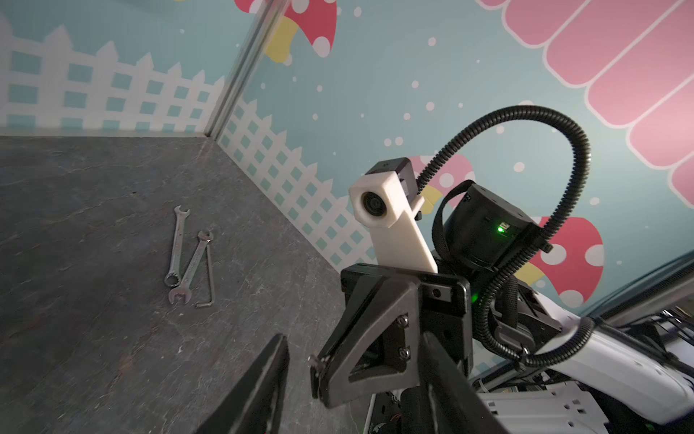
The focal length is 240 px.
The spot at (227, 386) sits 13 inches from the camera.
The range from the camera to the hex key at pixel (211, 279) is 16 inches.
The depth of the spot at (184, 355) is 13 inches.
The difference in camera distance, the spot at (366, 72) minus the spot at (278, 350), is 19 inches.
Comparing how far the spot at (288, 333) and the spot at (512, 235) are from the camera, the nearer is the spot at (512, 235).
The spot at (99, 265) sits 13 inches from the camera.
